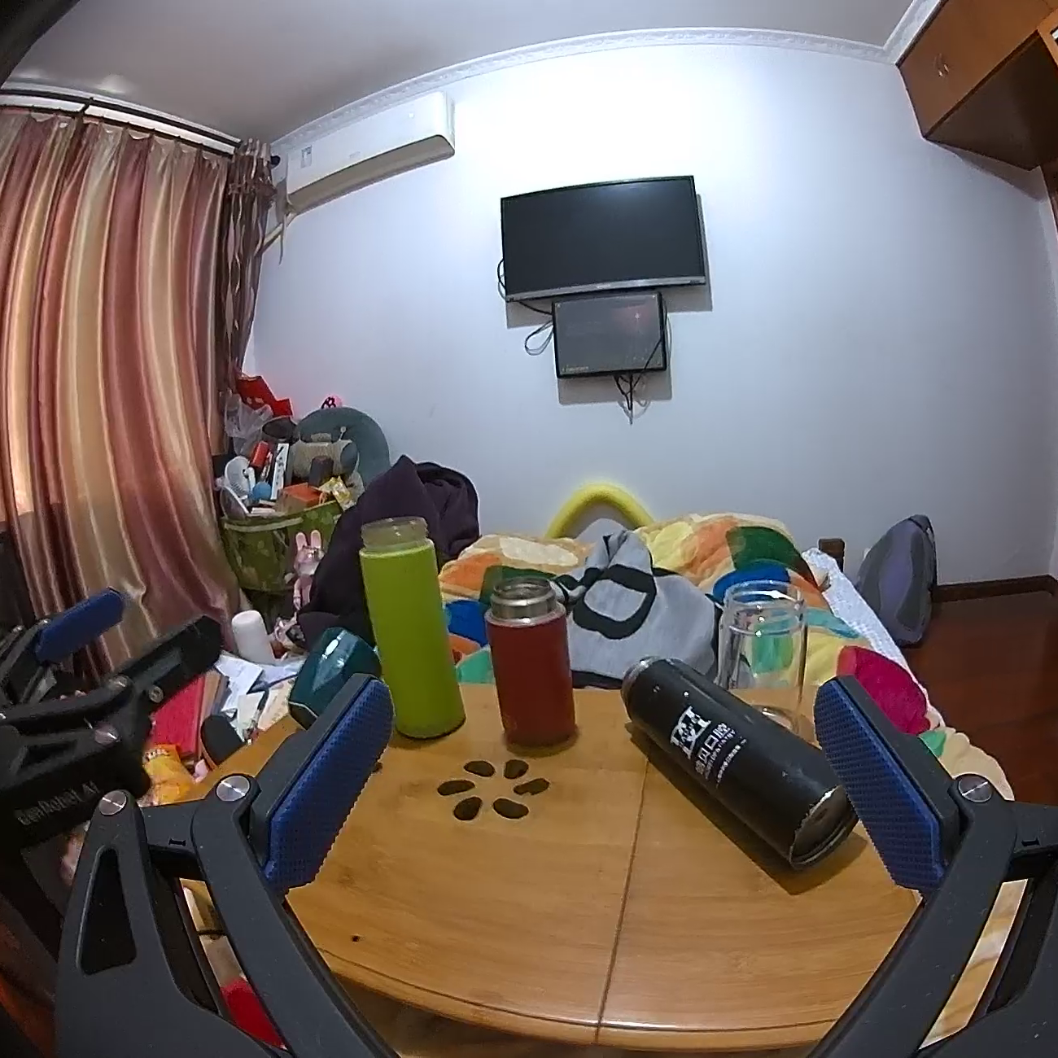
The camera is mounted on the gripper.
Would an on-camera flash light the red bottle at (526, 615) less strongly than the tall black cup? Yes.
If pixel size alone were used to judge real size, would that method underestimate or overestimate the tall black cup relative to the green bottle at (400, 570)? Overestimate.
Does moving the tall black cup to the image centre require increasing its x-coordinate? No.
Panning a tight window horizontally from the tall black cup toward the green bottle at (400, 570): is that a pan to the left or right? Left.
